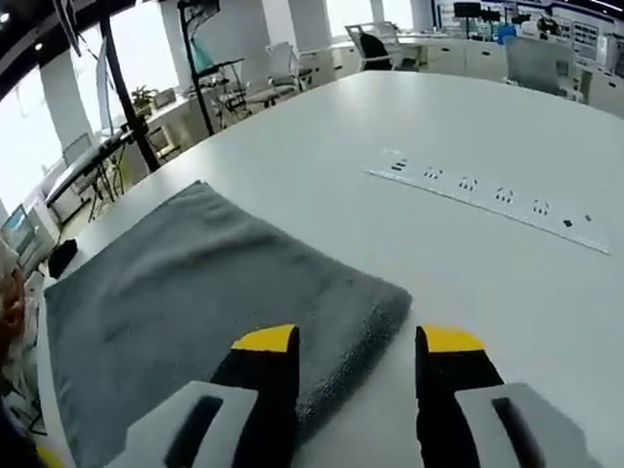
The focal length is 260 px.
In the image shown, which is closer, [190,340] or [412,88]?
[190,340]

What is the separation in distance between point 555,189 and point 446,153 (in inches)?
5.74

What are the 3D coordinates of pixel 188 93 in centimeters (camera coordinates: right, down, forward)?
(-133.7, -139.9, 221.1)

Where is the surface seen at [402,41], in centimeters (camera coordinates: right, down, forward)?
(92.0, -211.0, 216.9)

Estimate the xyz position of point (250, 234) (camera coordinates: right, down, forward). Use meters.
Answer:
(-0.062, 0.001, 0.259)

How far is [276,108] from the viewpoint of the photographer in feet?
2.06

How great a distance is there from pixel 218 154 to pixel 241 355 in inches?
17.94

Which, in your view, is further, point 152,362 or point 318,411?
point 152,362

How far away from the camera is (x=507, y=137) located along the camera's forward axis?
28.4 cm

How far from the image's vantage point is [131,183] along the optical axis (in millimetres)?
1907

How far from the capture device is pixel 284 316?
18.0 cm

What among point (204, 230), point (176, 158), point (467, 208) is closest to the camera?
point (467, 208)

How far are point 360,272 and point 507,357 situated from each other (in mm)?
121

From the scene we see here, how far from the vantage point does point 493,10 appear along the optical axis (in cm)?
279.0

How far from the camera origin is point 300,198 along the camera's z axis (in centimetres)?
28.5

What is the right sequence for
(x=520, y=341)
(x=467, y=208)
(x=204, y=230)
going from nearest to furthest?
(x=520, y=341) → (x=467, y=208) → (x=204, y=230)

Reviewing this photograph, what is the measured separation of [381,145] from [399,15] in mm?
6533

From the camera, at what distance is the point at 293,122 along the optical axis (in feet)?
1.62

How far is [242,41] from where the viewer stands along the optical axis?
11.753 feet

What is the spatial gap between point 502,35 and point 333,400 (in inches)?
134.64

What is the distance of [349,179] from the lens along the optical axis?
11.37 inches

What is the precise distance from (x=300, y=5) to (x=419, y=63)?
94.36 inches

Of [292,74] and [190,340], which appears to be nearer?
[190,340]
